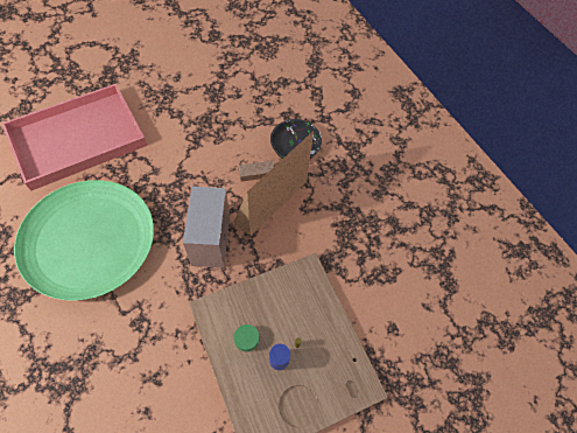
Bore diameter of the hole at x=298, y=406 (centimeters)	5.0
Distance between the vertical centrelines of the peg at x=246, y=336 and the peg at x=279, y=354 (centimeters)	5.1
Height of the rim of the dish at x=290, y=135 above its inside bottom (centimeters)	1.0
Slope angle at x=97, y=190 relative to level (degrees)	31
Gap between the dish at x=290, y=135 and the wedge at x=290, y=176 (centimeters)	1.0
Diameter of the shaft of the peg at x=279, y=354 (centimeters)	2.6
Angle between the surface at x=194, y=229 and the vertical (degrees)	90
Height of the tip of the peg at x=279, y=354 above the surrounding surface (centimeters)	3.7
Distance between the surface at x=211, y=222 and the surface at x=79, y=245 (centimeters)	20.8
